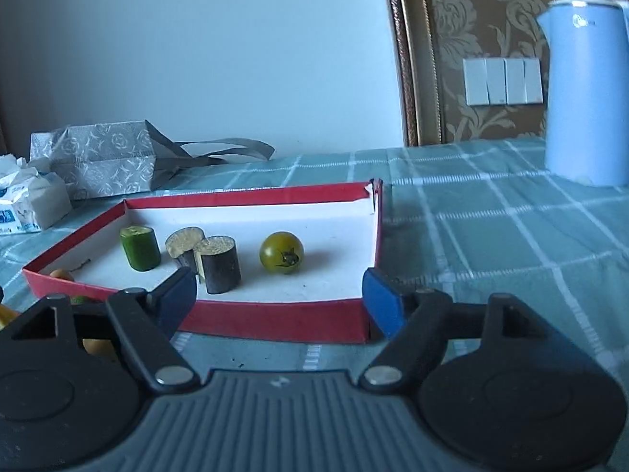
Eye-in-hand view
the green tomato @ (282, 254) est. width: 3.4 cm
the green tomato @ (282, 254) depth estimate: 26.9 cm
